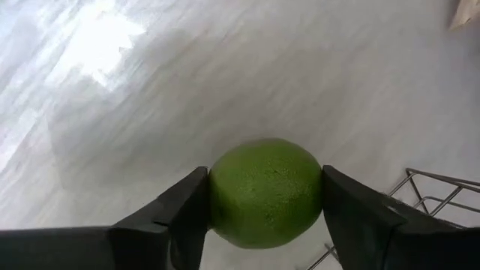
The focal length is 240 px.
the round green pebbled fruit @ 265,184, width
Report lengths in centimeters. A rough figure will do. 4
Please tell me the depth of the round green pebbled fruit @ 265,184 as seen from the camera. Report lengths in centimeters. A rough figure will do. 9
